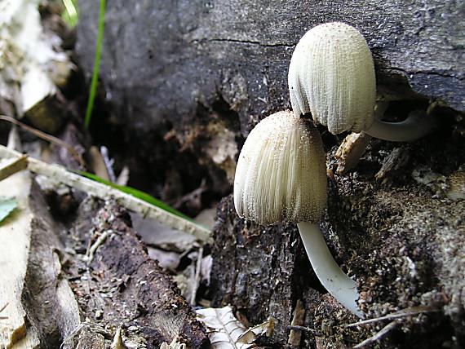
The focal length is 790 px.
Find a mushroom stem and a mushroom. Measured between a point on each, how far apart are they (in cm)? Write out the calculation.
Mushroom stem: at (329, 267), depth ≈ 17.0 cm
Mushroom: at (291, 192), depth ≈ 15.7 cm
Gap in the image plane ≈ 1.9 cm
Depth gap = 17.0 - 15.7 = 1.3 cm
Distance = √(gap in the image plane² + depth gap²) = √(1.9² + 1.3²) = 2.3 cm
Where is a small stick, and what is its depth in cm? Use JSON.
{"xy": [395, 315], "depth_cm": 14.6}
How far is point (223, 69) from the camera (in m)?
0.22
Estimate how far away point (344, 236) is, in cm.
17.7
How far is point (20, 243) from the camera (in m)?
0.20
